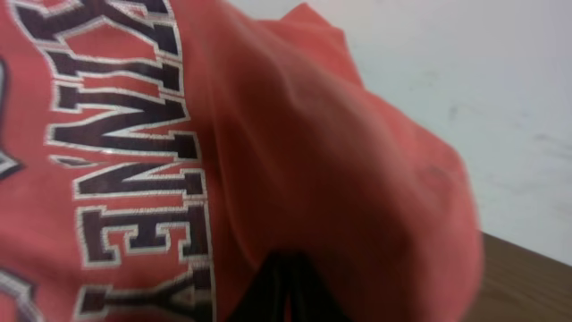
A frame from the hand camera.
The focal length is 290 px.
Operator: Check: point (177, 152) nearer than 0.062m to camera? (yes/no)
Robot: no
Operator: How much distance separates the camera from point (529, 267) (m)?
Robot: Roughly 0.327m from the viewpoint.
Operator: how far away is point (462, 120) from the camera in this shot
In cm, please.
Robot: I'd estimate 22.0cm.
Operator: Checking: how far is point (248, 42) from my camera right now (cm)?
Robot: Roughly 11.9cm from the viewpoint.
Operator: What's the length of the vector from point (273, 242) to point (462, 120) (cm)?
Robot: 18.3cm or so.
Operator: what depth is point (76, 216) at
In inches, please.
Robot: 3.9in or so.
